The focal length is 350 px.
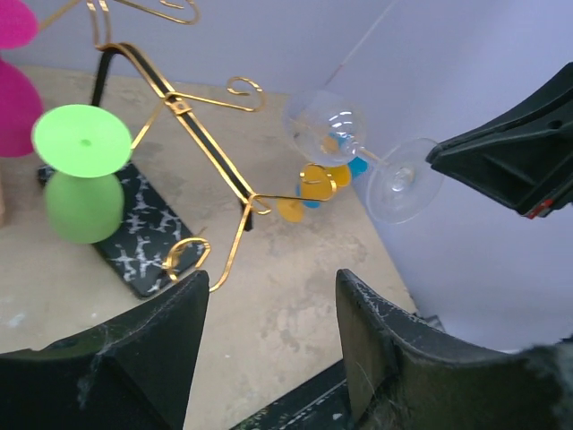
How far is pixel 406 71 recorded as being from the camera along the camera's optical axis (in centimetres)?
86.9

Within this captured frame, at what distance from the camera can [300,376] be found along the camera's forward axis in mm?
623

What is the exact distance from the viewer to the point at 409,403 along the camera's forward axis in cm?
6.1

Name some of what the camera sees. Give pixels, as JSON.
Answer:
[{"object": "gold wire rack", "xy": [203, 145]}]

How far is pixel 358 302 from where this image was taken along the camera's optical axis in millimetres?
103

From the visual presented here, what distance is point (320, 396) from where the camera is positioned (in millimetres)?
627

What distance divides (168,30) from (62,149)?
1.673 ft

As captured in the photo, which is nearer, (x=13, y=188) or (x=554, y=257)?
(x=13, y=188)

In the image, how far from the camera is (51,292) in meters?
0.476

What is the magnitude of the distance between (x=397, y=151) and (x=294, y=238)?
552mm

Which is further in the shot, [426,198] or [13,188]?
[13,188]

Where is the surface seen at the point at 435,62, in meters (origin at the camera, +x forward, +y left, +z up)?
(0.812, -0.340, 0.366)

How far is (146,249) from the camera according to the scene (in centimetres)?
55.8

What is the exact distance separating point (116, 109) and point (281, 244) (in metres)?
0.423

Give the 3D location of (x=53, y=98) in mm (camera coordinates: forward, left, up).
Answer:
(614, 425, 214)

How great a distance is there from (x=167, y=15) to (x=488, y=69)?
0.655 meters

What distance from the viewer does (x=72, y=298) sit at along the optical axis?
0.486 m

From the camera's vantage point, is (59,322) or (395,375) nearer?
(395,375)
